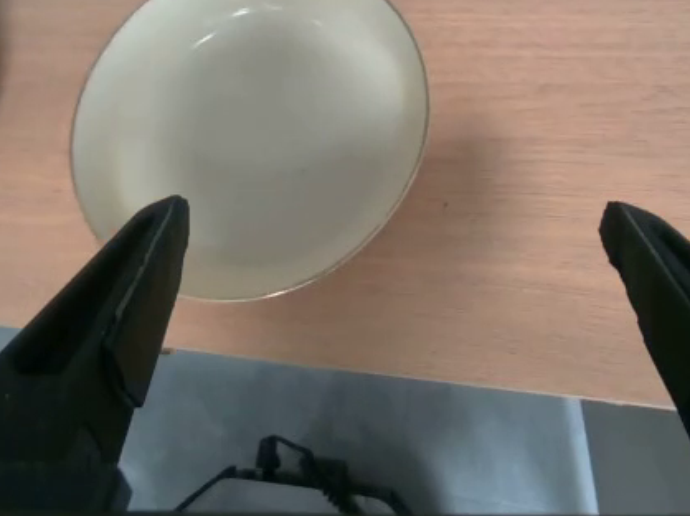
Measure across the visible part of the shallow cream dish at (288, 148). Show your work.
True size ~ 15.7 cm
Edge pixels: (114, 36), (391, 215)
Apparent size = sqrt((391 - 114)**2 + (215 - 36)**2) = 330 px
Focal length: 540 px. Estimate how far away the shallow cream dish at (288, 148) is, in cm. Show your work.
Depth = focal length * true size / apparent size = 540 * 15.7 / 330 = 25.7 cm
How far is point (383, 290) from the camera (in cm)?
22.7
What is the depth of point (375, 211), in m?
0.236
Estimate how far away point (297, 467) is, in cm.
91.1
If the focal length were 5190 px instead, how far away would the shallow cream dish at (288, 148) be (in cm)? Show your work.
Depth = focal length * true size / apparent size = 5190 * 15.7 / 330 = 246.9 cm
